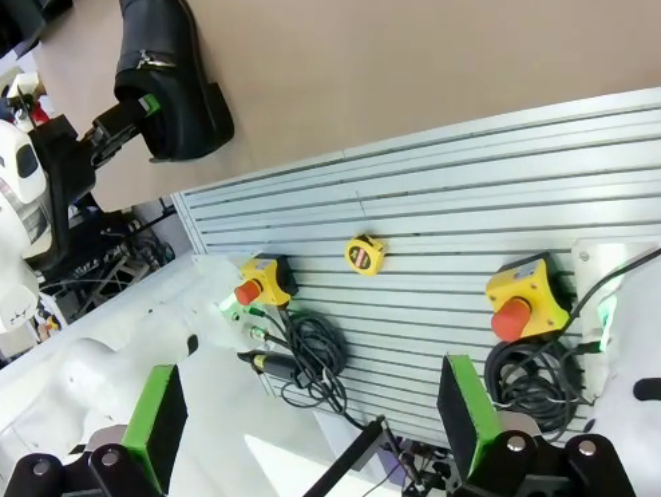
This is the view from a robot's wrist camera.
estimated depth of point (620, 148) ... 42 cm
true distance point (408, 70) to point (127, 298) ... 192 cm
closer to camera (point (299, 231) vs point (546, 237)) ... Point (546, 237)
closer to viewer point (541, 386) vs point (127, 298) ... Point (541, 386)
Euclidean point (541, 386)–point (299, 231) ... 45 cm
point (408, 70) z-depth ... 39 cm
